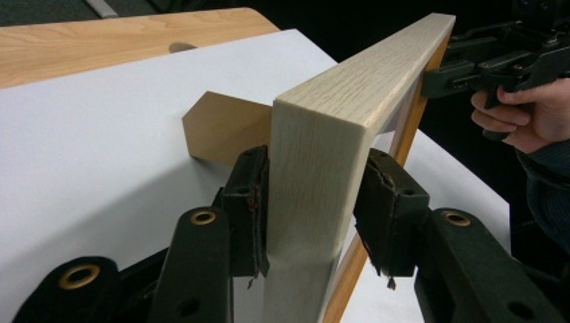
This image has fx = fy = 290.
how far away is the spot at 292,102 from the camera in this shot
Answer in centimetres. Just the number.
6.7
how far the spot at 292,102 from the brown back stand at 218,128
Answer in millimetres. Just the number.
190
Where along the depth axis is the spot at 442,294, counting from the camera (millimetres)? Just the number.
61
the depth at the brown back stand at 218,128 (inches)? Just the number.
9.7
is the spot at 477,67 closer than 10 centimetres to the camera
No
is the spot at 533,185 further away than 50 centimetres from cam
No
